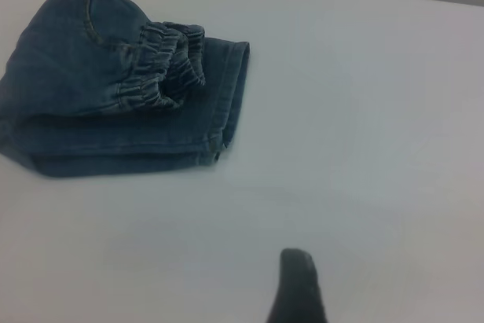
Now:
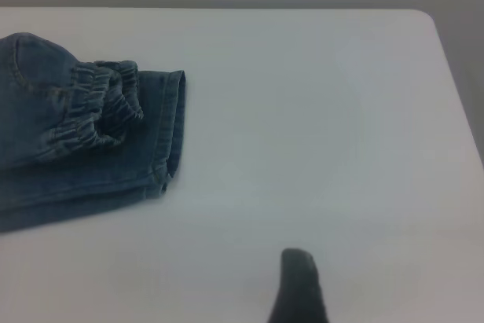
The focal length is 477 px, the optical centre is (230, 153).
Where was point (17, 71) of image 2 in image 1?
[89, 22]
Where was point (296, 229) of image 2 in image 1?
[344, 216]
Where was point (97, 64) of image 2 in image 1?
[166, 25]
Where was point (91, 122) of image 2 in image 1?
[156, 83]
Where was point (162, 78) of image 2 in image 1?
[226, 47]
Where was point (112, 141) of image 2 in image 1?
[172, 103]
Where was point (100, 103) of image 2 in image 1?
[165, 64]
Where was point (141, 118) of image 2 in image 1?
[202, 84]
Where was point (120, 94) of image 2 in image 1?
[186, 58]
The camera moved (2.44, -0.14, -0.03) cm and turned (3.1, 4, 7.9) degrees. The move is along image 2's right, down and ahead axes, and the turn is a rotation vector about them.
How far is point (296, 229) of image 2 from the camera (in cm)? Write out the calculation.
Match in image 1: (344, 216)
Lens distortion: small
Without the rotation = (344, 216) rotated by (-3.1, -4, -7.9) degrees = (319, 227)
Disparity in x = 319 - 296 = 23 px
Pixels from centre = 319 - 230 = 89 px
Depth = (focal length * move right - pixels from centre * move ahead) / disparity = (477 * 2.44 - 89 * (-0.03)) / 23 = (1163.88 - (-2.67)) / 23 = 1166.55 / 23 = 50.7 cm
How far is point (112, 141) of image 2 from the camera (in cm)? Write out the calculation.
Match in image 1: (172, 103)
Lens distortion: small
Without the rotation = (172, 103) rotated by (-3.1, -4, -7.9) degrees = (134, 139)
Disparity in x = 134 - 112 = 22 px
Pixels from centre = 134 - 230 = -96 px
Depth = (focal length * move right - pixels from centre * move ahead) / disparity = (477 * 2.44 - (-96) * (-0.03)) / 22 = (1163.88 - 2.88) / 22 = 1161 / 22 = 52.8 cm
